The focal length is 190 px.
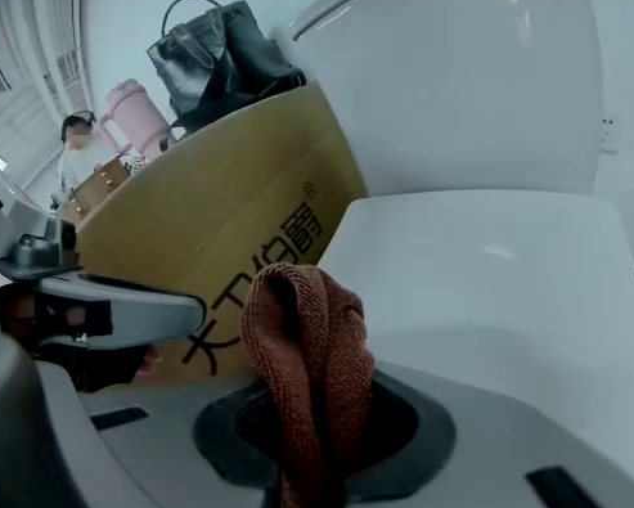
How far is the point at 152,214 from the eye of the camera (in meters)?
0.197

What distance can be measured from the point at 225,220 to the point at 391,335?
25.9 cm

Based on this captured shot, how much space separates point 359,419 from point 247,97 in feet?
1.337

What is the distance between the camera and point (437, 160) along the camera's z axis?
217 mm

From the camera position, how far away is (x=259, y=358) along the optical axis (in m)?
0.070

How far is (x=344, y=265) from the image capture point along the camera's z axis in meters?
0.235

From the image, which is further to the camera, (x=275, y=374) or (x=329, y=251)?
(x=329, y=251)

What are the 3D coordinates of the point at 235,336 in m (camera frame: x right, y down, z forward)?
(-0.130, 0.130, 0.286)

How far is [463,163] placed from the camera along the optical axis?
19.9cm

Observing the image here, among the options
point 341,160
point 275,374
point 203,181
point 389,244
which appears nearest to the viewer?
point 275,374

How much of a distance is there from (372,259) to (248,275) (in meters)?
0.194

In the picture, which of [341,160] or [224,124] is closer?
[224,124]

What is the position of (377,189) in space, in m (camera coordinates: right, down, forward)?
(0.103, -0.111, 0.315)

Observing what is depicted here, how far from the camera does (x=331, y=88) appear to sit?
0.738 ft

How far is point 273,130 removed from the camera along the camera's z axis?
0.999ft

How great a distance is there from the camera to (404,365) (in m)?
0.134

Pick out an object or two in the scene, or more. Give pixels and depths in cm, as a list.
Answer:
- white toilet (485, 270): 13.6 cm
- crumpled brown cloth (304, 347): 7.9 cm

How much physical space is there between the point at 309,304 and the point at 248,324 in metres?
0.027
